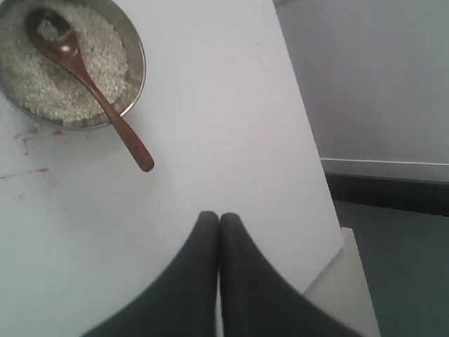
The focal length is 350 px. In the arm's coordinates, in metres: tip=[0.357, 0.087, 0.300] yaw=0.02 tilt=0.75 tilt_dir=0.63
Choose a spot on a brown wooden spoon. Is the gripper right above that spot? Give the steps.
Brown wooden spoon: at (59, 47)
Spot straight below the gripper: (36, 188)
Error right in the image ≈ 0.007 m
Error up in the image ≈ 0.140 m
Image right, in the arm's axes = (cos(yaw), sin(yaw)) = (cos(0.02), sin(0.02)) = (1.000, 0.020)
Image up, in the arm's axes = (-sin(yaw), cos(yaw)) = (-0.020, 1.000)
Move = error right * image right + error up * image up = 0.007 * (1.000, 0.020) + 0.140 * (-0.020, 1.000) = (0.004, 0.140) m
Target = tip + move = (0.357, 0.087) + (0.004, 0.140) = (0.361, 0.227) m
Length of the move = sqrt(0.004^2 + 0.140^2) = 0.140 m
Lined up (within 0.02 m)? 0.140 >= 0.02, so no
